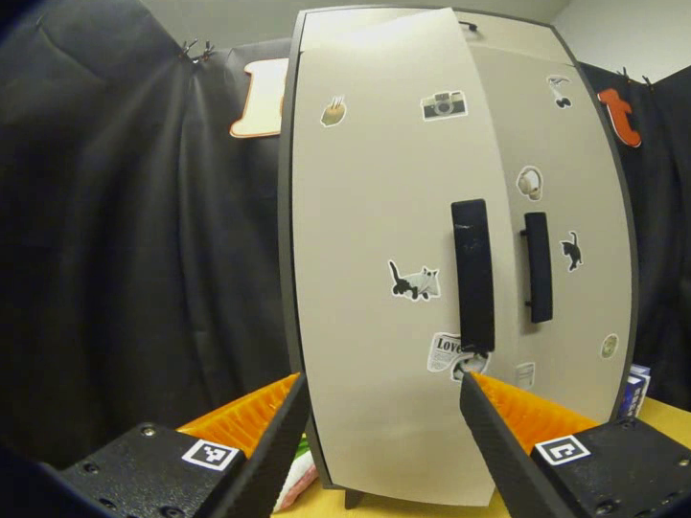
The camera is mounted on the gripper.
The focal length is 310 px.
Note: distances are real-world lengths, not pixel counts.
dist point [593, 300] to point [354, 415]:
36.2 centimeters
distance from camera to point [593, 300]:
31.4 centimeters
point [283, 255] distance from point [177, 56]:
86.3 centimeters
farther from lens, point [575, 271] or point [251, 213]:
point [251, 213]
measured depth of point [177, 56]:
63.1 centimeters
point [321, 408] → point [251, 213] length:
56.0 centimeters
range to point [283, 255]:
36.7 centimeters
